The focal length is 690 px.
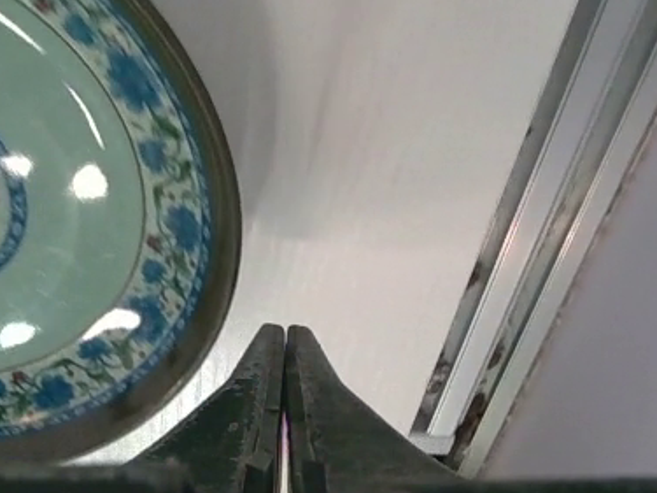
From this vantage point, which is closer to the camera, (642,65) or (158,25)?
(158,25)

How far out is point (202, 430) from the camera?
87mm

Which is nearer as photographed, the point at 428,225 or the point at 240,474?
the point at 240,474

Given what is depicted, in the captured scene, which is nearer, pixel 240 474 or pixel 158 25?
pixel 240 474

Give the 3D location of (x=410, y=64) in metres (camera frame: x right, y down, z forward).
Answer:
(0.018, -0.040, 0.151)

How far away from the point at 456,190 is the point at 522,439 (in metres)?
0.15

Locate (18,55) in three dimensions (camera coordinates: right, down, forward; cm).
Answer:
(-6.1, -3.8, 13.2)

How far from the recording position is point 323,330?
18.8cm

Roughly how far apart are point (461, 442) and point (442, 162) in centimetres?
16.8

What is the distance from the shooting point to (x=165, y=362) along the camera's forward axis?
6.82 inches

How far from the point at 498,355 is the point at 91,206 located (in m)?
0.17

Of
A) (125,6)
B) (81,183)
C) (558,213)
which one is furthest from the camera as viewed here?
(558,213)

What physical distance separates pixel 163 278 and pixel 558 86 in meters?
0.11

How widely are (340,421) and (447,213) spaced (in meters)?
0.09

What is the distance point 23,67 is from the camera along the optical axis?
134 millimetres

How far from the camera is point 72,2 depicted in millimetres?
126

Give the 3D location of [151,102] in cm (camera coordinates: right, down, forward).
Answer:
(-3.6, -3.0, 13.9)

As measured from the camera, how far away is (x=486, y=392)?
0.924ft

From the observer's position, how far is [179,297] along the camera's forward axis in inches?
6.56

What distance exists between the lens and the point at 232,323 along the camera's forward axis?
7.11 inches

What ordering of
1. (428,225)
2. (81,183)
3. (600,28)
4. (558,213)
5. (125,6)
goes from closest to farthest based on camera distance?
(125,6)
(81,183)
(428,225)
(600,28)
(558,213)

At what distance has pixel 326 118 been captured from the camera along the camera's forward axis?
155mm
